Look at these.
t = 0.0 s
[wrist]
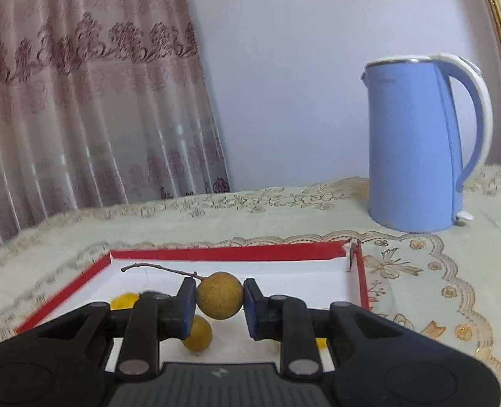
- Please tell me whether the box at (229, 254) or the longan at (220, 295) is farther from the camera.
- The box
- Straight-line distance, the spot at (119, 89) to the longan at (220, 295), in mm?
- Approx. 1132 mm
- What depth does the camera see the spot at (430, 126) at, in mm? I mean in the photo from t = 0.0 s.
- Approx. 306 mm
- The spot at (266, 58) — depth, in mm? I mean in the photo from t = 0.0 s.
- Approx. 1129 mm
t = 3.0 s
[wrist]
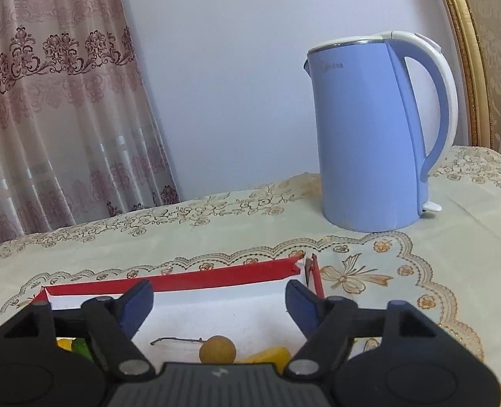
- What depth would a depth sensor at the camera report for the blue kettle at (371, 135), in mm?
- Approx. 303 mm
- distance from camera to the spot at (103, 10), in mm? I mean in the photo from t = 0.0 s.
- Approx. 889 mm
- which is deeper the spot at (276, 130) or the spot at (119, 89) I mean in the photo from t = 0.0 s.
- The spot at (276, 130)
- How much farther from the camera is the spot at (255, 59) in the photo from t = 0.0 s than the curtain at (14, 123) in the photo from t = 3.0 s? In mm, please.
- 380 mm
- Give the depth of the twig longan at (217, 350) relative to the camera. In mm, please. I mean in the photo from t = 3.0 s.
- Approx. 185 mm
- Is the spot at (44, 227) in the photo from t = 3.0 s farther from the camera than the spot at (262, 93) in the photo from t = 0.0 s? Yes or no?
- No
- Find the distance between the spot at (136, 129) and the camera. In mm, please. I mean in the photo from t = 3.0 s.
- Approx. 1237 mm
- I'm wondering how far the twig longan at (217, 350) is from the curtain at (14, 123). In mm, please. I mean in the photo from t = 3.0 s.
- Approx. 1106 mm
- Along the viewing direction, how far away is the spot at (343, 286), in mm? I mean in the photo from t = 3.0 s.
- Approx. 255 mm
